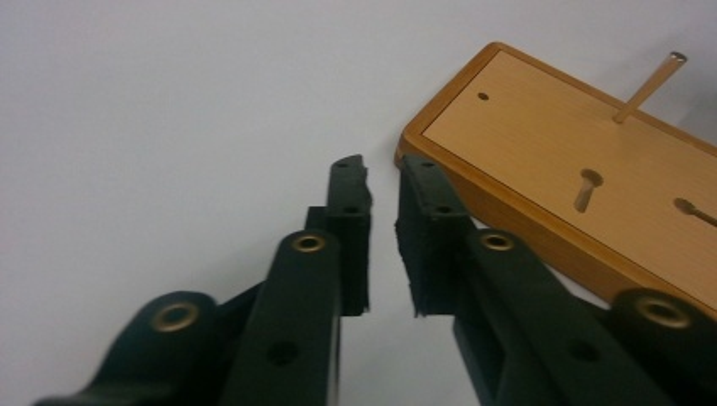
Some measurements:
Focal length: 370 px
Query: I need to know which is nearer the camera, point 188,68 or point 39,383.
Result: Point 39,383.
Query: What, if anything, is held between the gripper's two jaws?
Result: Nothing is held between the jaws.
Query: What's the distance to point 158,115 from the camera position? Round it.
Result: Approx. 7 inches.
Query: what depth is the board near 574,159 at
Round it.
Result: Approx. 7 inches.
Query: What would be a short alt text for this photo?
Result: Open black gripper near a wooden pegboard
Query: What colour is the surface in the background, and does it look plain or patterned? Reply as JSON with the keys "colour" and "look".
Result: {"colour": "pale grey", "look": "plain"}
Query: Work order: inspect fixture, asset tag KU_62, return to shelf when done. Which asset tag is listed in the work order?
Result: The asset tag listed is KU_62.
